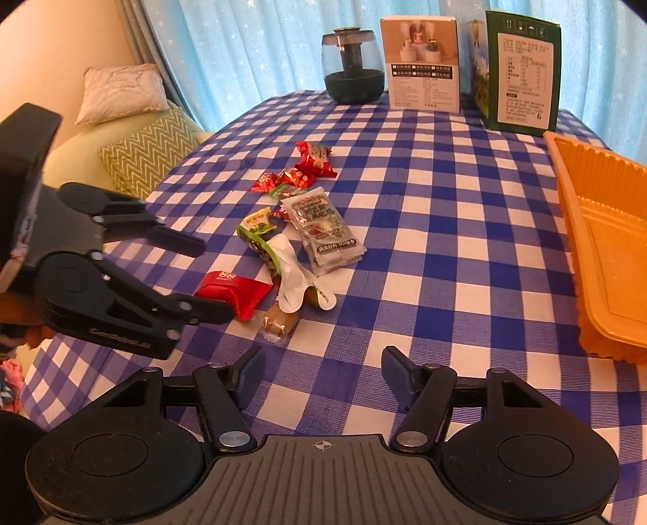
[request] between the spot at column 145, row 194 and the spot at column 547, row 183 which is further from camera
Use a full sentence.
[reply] Comparing the spot at column 145, row 194 with the spot at column 547, row 183, the object at greater depth is the spot at column 145, row 194.
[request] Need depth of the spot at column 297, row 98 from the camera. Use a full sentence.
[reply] The z-distance from the camera to the spot at column 297, row 98 is 66.1 cm.
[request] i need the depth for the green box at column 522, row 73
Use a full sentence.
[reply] The estimated depth of the green box at column 522, row 73 from the camera is 29.6 cm.
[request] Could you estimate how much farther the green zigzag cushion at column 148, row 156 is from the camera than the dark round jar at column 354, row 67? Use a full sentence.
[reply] Measured from the camera, the green zigzag cushion at column 148, row 156 sits behind the dark round jar at column 354, row 67 by 49.4 cm.
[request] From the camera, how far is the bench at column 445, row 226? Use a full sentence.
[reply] The distance between the camera and the bench at column 445, row 226 comes out to 26.4 cm.
